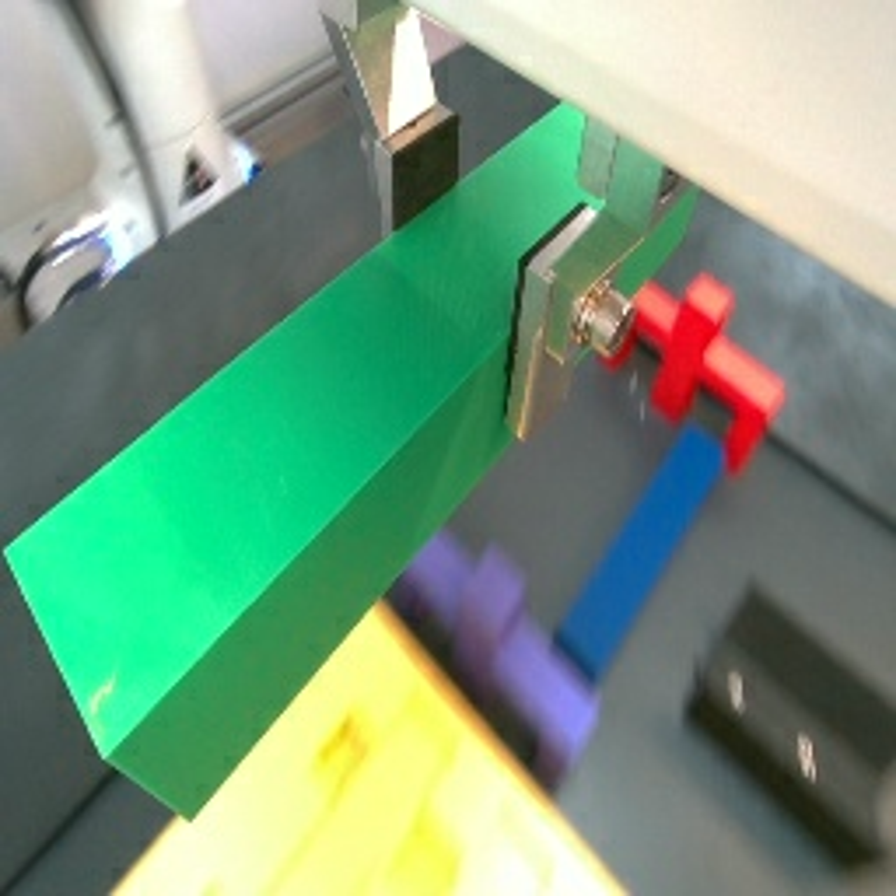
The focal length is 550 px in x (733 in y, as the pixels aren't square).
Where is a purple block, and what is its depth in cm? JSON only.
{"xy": [533, 680], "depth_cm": 33.8}
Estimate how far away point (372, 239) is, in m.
0.479
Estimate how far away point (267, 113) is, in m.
0.844
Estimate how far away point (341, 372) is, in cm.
13.1
